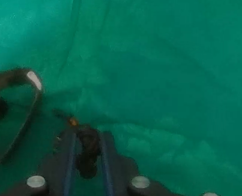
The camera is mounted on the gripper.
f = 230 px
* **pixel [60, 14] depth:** 18 cm
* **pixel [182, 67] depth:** 15 cm
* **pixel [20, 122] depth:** 15 cm
